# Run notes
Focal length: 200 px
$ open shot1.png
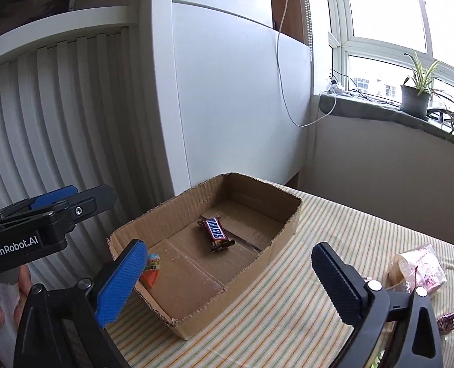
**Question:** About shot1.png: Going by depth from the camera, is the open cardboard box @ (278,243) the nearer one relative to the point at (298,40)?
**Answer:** Yes.

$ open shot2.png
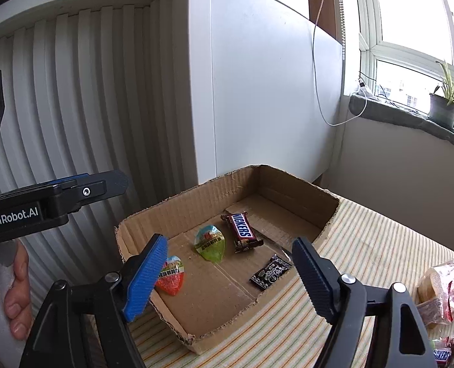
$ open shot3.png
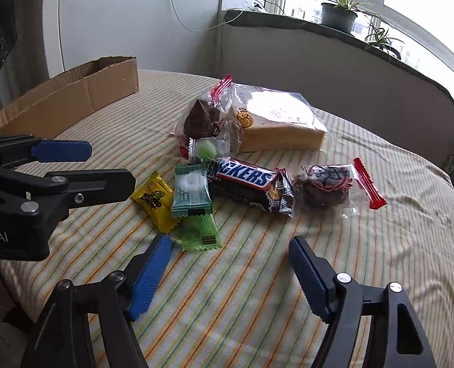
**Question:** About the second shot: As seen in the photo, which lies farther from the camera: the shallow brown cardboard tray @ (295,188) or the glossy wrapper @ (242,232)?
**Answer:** The shallow brown cardboard tray.

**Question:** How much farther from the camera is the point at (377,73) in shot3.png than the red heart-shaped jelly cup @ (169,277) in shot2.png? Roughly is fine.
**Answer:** 25 cm.

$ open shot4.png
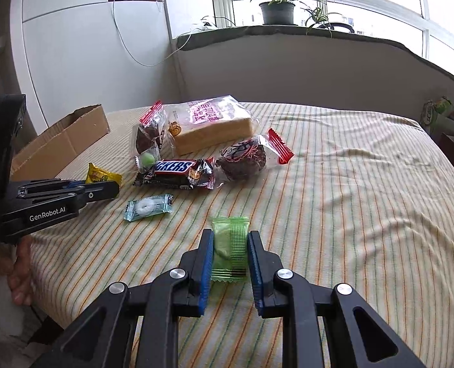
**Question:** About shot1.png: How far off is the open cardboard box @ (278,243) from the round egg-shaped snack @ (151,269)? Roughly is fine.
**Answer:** Around 17 cm.

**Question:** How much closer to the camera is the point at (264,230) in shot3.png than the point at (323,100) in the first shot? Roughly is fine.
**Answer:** 52 cm.

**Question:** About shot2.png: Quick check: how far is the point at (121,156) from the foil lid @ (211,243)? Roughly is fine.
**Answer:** Around 23 cm.

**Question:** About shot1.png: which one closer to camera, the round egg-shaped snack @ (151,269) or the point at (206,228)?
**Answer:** The round egg-shaped snack @ (151,269).

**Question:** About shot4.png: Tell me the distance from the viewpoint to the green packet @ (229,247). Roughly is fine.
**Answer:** Around 11 cm.

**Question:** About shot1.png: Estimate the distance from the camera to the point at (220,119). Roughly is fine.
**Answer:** Around 36 cm.

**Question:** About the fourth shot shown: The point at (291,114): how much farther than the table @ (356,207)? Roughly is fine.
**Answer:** Around 16 cm.

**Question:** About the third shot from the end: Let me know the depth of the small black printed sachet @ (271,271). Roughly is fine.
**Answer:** Around 21 cm.

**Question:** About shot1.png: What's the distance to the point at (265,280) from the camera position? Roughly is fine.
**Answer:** Around 24 cm.

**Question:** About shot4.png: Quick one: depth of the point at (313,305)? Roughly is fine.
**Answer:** Around 6 cm.

